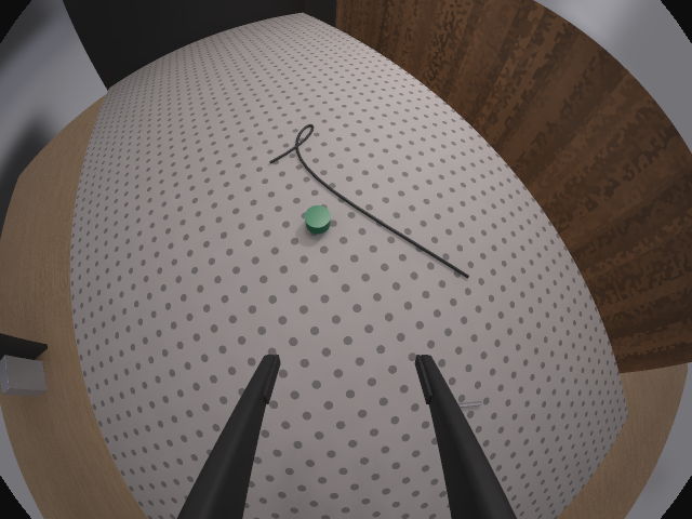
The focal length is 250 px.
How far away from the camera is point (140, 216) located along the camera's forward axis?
362 mm

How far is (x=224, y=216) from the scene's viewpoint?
36.9 cm

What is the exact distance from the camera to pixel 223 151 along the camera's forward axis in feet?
1.38

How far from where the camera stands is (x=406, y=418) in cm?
28.2

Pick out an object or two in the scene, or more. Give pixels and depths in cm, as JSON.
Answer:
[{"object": "cylinder", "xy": [318, 220], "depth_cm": 35.3}, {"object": "hex key", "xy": [470, 403], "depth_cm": 28.5}]

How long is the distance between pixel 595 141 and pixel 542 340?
18.88 inches

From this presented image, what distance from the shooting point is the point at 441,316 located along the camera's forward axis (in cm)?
33.4

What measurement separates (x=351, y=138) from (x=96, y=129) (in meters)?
0.87

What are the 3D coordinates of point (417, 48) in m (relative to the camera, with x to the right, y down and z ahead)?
(0.257, -0.755, 0.660)

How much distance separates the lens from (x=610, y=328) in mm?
441

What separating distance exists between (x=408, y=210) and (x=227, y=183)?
30.9 centimetres

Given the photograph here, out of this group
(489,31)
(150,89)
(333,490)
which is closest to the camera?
(333,490)

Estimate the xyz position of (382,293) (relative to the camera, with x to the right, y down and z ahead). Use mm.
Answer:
(49, 46, 342)

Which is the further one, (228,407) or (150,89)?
(150,89)

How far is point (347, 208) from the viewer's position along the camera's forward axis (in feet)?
1.27

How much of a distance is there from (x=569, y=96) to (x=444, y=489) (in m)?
0.82

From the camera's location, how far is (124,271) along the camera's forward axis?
323mm

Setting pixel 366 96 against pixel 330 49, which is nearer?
pixel 366 96
